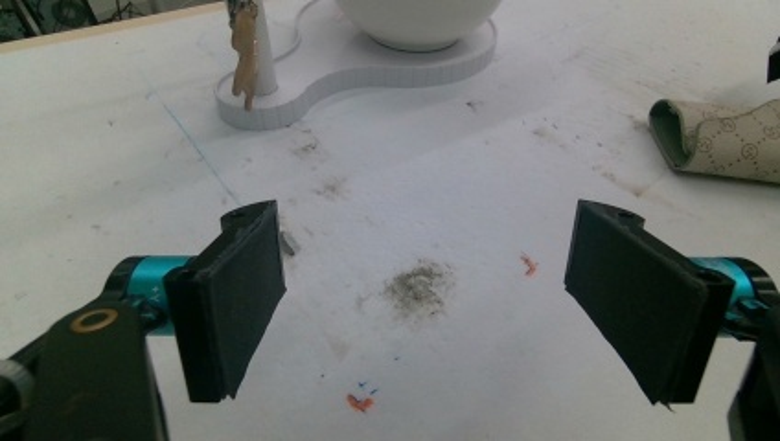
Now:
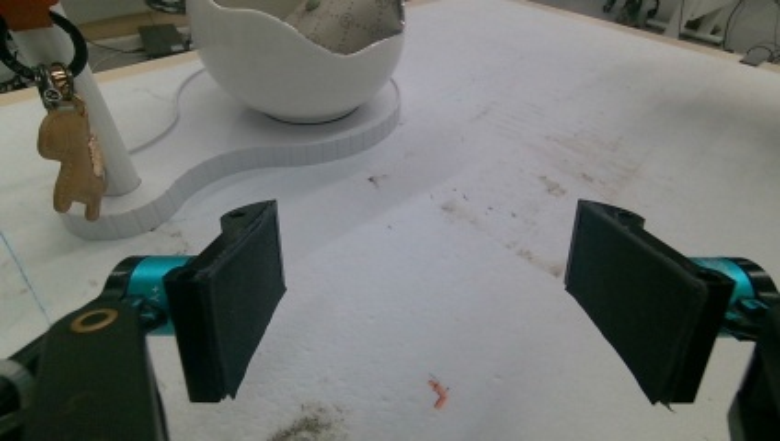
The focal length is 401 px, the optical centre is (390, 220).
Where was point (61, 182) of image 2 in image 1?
[239, 71]
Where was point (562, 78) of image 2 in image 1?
[657, 29]
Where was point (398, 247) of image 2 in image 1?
[494, 158]
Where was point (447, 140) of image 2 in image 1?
[539, 77]
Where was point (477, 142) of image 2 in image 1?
[567, 81]
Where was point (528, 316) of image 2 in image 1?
hidden
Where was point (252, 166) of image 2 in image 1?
[365, 84]
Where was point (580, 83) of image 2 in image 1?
[677, 35]
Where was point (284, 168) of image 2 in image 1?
[391, 88]
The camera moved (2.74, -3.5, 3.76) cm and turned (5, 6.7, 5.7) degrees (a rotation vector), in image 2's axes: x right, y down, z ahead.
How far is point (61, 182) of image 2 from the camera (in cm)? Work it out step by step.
Same point in image 1: (239, 71)
Lens distortion: small
Without the rotation = (239, 71) rotated by (-5, -6.7, -5.7) degrees = (175, 121)
Parallax in x = 175 - 61 = 114 px
Pixels from centre = 175 - 390 = -215 px
Depth = (focal length · move right - pixels from centre · move ahead) / parallax = (401 · 2.74 - (-215) · 3.76) / 114 = (1098.74 - (-808.4)) / 114 = 1907.14 / 114 = 16.7 cm
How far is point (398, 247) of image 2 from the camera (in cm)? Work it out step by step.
Same point in image 1: (494, 158)
Lens distortion: small
Without the rotation = (494, 158) rotated by (-5, -6.7, -5.7) degrees = (440, 187)
Parallax in y = 187 - 247 = -60 px
Pixels from centre = 187 - 220 = -33 px
Depth = (focal length · move down - pixels from centre · move ahead) / parallax = (401 · (-3.5) - (-33) · 3.76) / (-60) = (-1403.5 - (-124.08)) / (-60) = -1279.42 / (-60) = 21.3 cm
